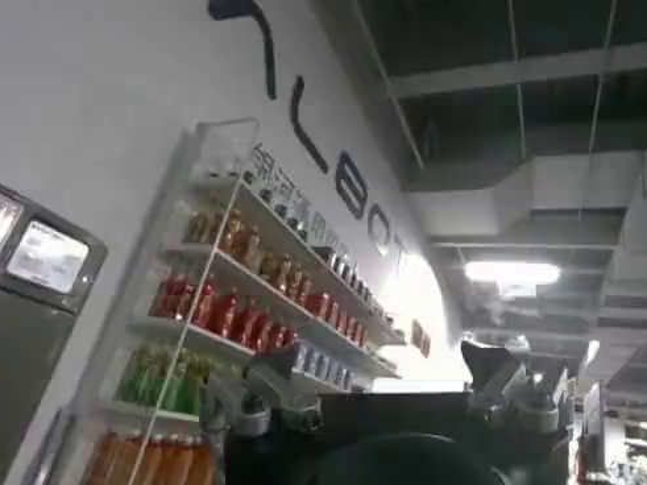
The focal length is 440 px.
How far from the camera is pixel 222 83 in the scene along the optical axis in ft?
7.668

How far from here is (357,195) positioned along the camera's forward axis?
392.8 centimetres

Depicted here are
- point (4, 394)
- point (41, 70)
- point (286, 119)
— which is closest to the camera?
point (4, 394)

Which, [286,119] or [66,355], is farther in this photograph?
[286,119]

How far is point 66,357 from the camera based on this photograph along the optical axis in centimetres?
162.8

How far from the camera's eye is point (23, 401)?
2.279 feet

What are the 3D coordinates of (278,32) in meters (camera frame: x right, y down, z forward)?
(-0.276, -1.318, 2.791)

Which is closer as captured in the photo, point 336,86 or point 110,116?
point 110,116

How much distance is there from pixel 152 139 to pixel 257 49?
39.64 inches

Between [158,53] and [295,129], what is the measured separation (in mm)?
1137

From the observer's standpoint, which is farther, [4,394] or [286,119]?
[286,119]

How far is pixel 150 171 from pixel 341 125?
1.997 meters

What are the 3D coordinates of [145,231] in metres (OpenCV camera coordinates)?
(-0.750, -0.047, 1.923)

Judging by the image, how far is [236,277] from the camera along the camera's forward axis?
80.50 inches

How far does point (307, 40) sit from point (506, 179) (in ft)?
8.535

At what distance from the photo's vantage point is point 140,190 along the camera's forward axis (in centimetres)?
189.4

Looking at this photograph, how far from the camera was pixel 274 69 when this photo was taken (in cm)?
274.2

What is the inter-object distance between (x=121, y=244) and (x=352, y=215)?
7.477 feet

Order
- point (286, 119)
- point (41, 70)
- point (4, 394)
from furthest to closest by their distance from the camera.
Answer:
1. point (286, 119)
2. point (41, 70)
3. point (4, 394)

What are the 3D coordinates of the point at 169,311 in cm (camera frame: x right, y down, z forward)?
(-62.8, 28.4, 184.4)

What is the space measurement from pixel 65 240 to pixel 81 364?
3.758 ft

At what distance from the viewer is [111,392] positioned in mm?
1699

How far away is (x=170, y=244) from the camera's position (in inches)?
75.99
